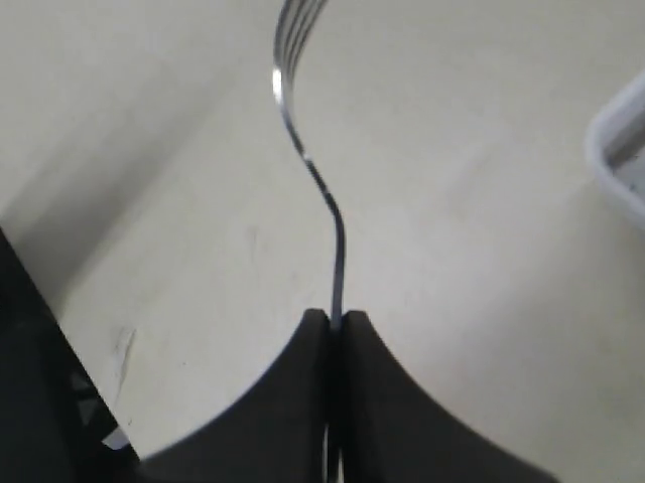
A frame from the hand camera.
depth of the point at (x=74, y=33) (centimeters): 38.9
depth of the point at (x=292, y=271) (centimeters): 30.4
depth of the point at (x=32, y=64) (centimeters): 40.5
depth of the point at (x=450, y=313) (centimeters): 26.8
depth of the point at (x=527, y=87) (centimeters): 26.1
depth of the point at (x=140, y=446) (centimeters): 34.1
